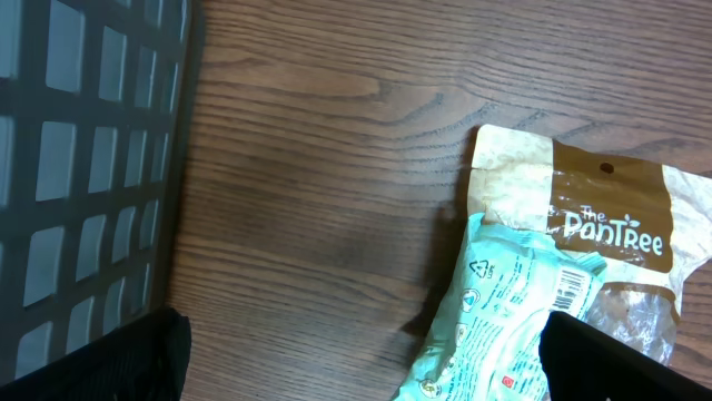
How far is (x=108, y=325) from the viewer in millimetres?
173

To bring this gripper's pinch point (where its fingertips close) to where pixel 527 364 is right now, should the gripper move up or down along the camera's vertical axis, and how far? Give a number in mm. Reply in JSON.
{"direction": "down", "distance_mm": 55}

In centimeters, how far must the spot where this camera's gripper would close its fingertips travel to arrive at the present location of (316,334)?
16.4

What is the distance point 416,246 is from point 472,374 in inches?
3.13

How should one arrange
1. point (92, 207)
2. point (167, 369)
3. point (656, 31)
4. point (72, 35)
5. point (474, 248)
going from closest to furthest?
point (167, 369), point (72, 35), point (92, 207), point (474, 248), point (656, 31)

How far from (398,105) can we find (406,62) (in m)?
0.03

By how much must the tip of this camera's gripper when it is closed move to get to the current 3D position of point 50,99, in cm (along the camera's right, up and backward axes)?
(-9.4, 6.5, -1.6)

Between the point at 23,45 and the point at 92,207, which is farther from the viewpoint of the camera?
the point at 92,207

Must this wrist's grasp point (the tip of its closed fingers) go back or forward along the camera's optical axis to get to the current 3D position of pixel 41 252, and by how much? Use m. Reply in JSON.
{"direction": "forward", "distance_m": 0.025}

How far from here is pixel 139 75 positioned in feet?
0.51

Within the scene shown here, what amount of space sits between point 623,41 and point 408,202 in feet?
0.52

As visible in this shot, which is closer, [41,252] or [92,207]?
[41,252]

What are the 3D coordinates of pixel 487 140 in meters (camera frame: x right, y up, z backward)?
(0.075, 0.035, -0.209)

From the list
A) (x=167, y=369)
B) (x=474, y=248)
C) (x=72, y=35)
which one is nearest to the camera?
(x=167, y=369)

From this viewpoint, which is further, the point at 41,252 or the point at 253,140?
the point at 253,140

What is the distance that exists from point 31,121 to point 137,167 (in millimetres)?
65

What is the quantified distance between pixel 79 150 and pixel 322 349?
0.605 feet

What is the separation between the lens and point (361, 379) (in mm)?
248

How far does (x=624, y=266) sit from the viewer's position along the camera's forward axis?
7.59 inches

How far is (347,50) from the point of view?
224mm

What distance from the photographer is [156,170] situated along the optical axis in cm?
19.0

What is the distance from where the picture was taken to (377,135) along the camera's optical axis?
229mm

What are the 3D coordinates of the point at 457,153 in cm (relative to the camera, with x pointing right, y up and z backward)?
(6.3, 3.0, -22.6)

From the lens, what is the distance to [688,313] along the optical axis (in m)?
0.23

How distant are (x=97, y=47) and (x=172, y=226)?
0.446 ft

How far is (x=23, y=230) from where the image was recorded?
0.11 metres

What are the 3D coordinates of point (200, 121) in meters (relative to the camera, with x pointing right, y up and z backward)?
(-0.102, 0.052, -0.236)
